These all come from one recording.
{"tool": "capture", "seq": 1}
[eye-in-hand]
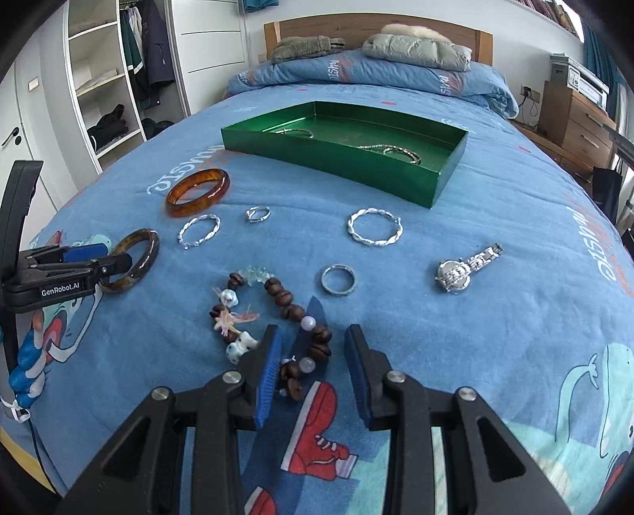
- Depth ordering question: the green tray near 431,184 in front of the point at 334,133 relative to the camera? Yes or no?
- yes
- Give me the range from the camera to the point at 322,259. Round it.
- That's 15 centimetres.
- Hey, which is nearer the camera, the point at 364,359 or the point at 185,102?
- The point at 364,359 is closer to the camera.
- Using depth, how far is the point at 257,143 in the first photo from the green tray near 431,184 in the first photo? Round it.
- Looks like 21 centimetres.
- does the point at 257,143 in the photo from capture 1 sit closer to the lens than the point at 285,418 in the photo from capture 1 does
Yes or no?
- no
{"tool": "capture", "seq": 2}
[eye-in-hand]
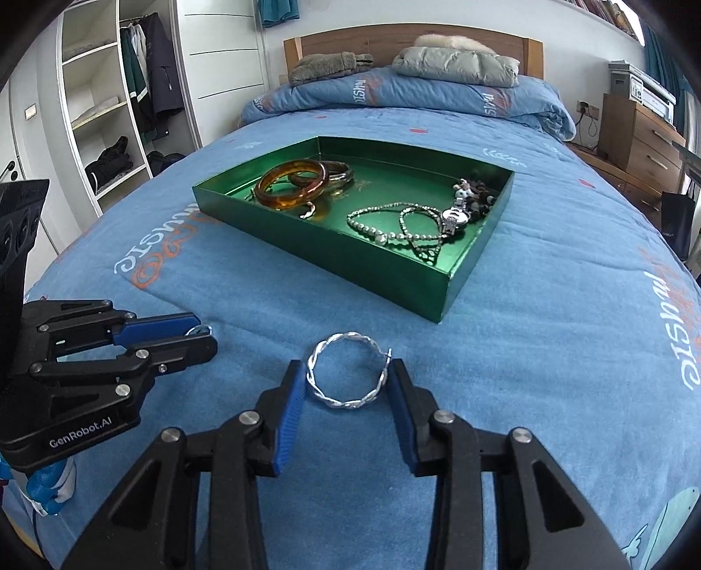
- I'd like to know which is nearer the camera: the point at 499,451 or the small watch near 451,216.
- Pretty sure it's the point at 499,451.
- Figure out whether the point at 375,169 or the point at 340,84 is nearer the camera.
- Looks like the point at 375,169.
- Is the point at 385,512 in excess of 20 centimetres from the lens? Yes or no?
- no
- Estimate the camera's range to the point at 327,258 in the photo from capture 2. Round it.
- 17 centimetres or so.
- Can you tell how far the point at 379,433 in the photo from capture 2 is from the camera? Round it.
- The depth is 10 centimetres.
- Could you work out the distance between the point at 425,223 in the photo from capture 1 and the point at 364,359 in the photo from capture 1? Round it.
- That's roughly 13 centimetres.
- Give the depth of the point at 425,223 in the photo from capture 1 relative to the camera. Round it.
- I'd estimate 17 centimetres.
